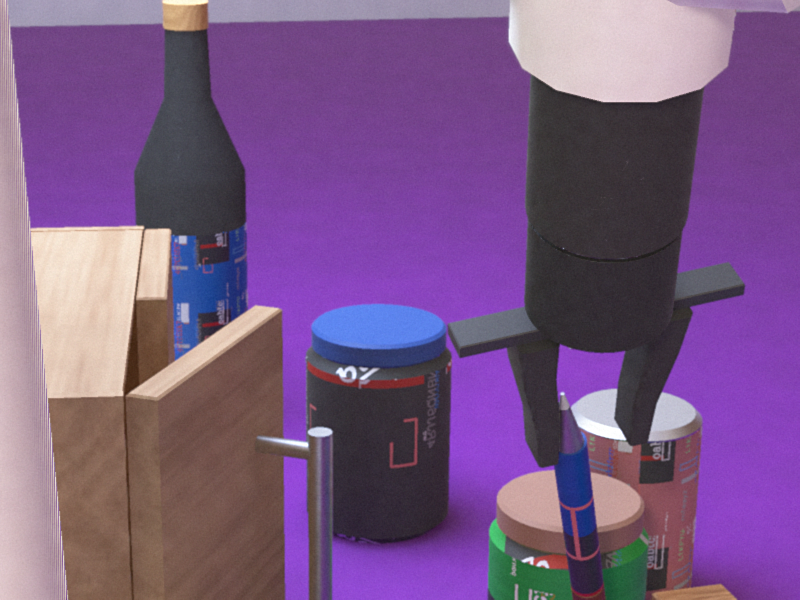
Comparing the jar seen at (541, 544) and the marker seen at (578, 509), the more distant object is the jar.
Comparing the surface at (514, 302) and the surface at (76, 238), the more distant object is the surface at (514, 302).
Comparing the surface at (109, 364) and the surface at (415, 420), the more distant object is the surface at (415, 420).
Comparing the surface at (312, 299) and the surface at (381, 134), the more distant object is the surface at (381, 134).
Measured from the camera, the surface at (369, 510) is 0.991 m away.
